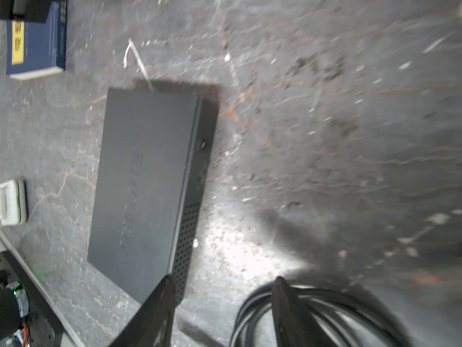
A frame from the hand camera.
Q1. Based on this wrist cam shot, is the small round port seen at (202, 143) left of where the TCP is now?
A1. yes

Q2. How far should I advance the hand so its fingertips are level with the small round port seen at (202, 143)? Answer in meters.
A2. I'd say 0.078 meters.

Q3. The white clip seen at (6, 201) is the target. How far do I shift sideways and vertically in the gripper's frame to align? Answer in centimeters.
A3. Shift 33.2 centimeters left and 8.2 centimeters down.

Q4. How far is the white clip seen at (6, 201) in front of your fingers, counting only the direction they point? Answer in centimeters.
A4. That'd be 19.1 centimeters.

